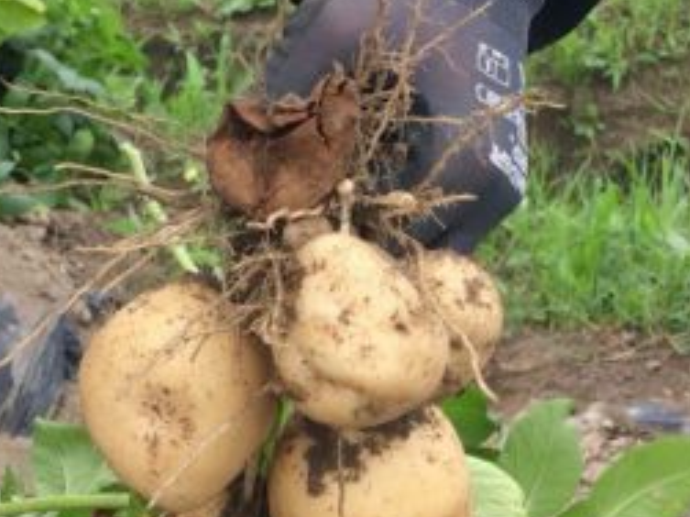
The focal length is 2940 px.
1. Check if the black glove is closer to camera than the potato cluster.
no
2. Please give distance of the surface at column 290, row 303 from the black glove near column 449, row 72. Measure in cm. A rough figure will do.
~23 cm
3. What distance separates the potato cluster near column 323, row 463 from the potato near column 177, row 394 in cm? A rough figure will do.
~6 cm
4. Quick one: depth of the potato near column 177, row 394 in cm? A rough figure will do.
~111 cm
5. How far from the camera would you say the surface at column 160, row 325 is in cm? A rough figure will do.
~112 cm
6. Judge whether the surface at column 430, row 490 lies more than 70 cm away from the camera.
yes
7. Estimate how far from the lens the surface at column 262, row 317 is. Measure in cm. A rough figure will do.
~112 cm
